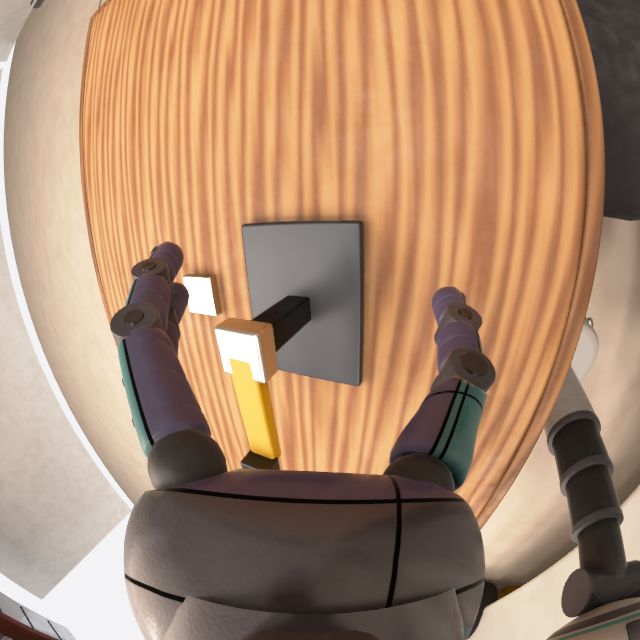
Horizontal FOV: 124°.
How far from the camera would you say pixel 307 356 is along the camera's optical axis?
37.4 centimetres

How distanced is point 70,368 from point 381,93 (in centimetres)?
577.6

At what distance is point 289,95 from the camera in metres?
0.263

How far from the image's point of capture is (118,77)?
0.330 metres

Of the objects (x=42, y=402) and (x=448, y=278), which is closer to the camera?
(x=448, y=278)

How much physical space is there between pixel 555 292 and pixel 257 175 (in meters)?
0.356

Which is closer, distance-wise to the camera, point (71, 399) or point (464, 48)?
point (464, 48)

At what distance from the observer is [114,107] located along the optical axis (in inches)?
14.15

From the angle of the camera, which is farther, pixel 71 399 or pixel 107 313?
pixel 71 399

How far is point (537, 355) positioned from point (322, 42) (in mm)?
419

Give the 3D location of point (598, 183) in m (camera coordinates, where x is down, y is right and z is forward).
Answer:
(-0.132, 0.270, 0.174)

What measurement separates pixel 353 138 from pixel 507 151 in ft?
0.504

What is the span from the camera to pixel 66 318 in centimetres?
300.5

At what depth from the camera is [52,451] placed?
5.946 metres

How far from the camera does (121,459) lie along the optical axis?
458.8 cm

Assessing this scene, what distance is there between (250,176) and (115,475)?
30.462 ft

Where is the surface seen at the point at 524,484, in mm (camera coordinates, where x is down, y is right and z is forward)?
(970, 1206, 1265)

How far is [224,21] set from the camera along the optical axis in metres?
0.237

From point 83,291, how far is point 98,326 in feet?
1.356

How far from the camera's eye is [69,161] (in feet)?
5.919

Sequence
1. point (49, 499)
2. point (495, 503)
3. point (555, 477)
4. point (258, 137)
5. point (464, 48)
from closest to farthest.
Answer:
point (464, 48), point (258, 137), point (495, 503), point (555, 477), point (49, 499)

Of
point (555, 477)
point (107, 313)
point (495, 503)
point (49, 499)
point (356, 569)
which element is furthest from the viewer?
point (49, 499)

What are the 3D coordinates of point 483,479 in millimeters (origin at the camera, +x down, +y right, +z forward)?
(243, 249, 359)
